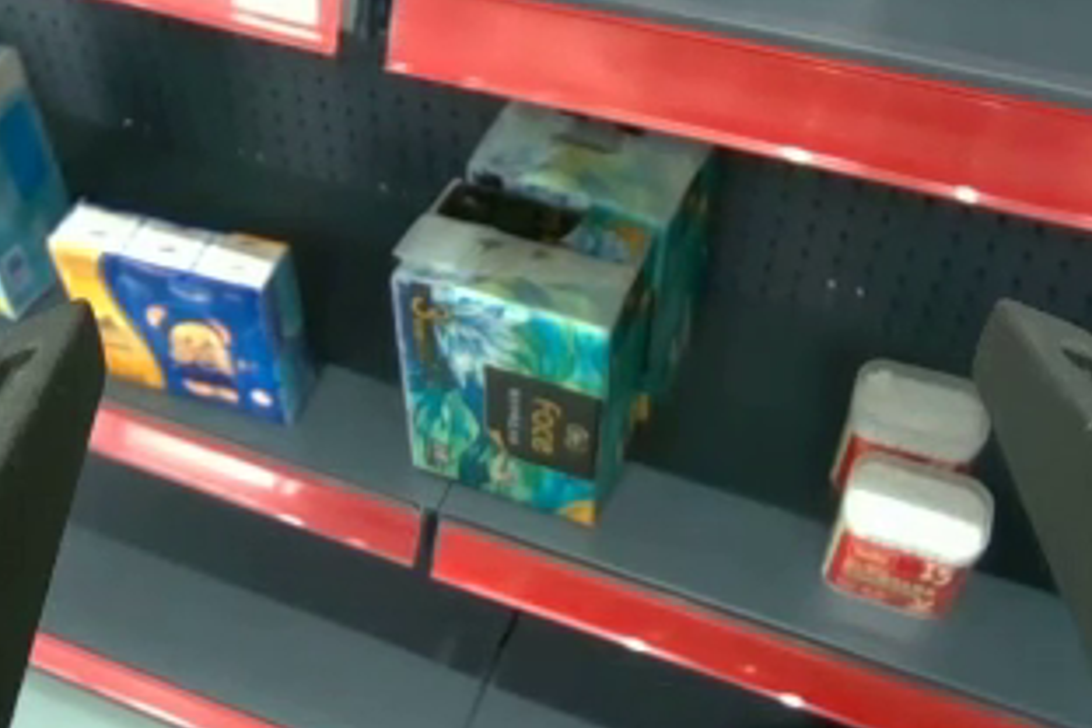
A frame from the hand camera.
<question>How wide must the gripper open to fit around the small jar at (x=908, y=540)? Round it. Spell it out.</question>
<answer>Eight centimetres.</answer>
<question>Find the distance between the teal box at (x=519, y=313) and the camera. Round it. Spell it out.</question>
<answer>Sixty-two centimetres.</answer>
<question>Roughly how far is the small jar at (x=908, y=540) from the teal box at (x=519, y=313) in the actual scene? Round it. Spell it out.</question>
<answer>Twenty-six centimetres.</answer>
